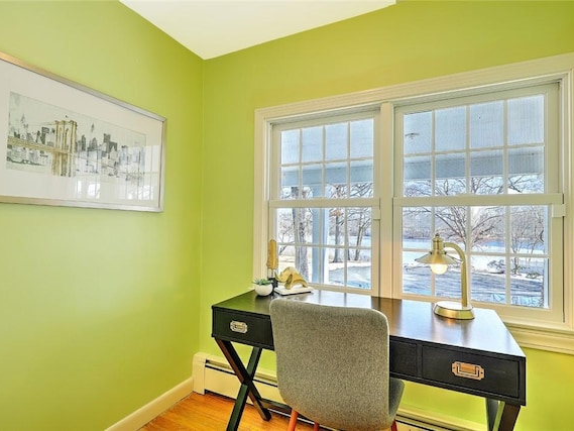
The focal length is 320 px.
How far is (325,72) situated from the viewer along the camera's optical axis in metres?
2.05

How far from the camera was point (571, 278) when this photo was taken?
150 centimetres

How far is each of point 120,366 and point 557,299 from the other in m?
2.33

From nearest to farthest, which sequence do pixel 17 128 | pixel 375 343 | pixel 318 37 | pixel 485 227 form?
1. pixel 375 343
2. pixel 17 128
3. pixel 485 227
4. pixel 318 37

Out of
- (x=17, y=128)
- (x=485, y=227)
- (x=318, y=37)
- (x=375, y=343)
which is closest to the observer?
(x=375, y=343)

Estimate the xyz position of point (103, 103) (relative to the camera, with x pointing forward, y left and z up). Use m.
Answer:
(1.74, 0.99, 0.60)

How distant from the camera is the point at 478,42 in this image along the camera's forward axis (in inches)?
66.0

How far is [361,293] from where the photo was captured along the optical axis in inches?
77.6

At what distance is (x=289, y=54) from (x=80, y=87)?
1.26 meters

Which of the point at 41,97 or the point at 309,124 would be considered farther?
the point at 309,124

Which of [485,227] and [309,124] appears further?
[309,124]

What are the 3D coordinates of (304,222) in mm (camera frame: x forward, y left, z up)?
(2178, -116, -48)

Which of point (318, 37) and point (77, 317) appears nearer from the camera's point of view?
point (77, 317)

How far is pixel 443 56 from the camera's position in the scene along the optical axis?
5.74ft

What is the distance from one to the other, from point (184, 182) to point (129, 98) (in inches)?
24.9

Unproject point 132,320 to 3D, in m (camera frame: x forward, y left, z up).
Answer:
(1.92, 0.92, -0.63)

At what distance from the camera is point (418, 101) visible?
1.85 meters

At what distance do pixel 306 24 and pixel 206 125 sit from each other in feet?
3.26

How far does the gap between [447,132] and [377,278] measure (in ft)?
3.01

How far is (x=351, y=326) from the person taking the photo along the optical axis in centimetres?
113

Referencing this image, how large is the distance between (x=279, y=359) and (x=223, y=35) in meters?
2.02

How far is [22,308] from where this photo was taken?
1418mm

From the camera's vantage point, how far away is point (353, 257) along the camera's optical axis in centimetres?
202
